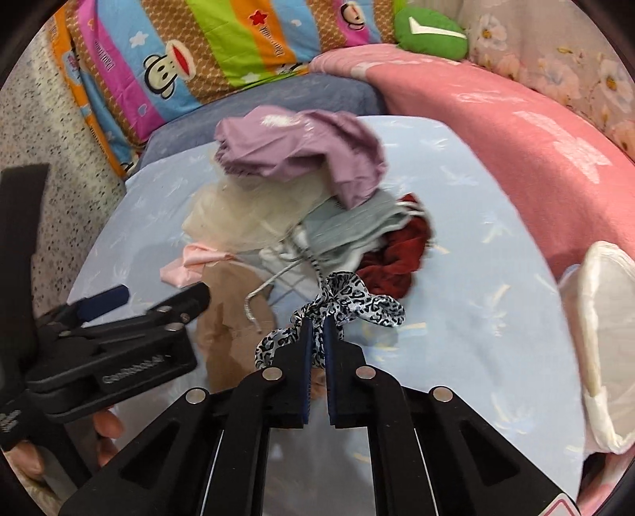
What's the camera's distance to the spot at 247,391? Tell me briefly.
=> Looks like 0.067 m.
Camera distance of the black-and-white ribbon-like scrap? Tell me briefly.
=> 0.137 m from the camera.
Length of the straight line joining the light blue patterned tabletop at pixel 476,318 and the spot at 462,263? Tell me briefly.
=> It comes to 0.051 m.
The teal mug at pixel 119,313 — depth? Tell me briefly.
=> No teal mug in view, so I can't say.
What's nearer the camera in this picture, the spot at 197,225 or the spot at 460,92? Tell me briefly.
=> That's the spot at 197,225.
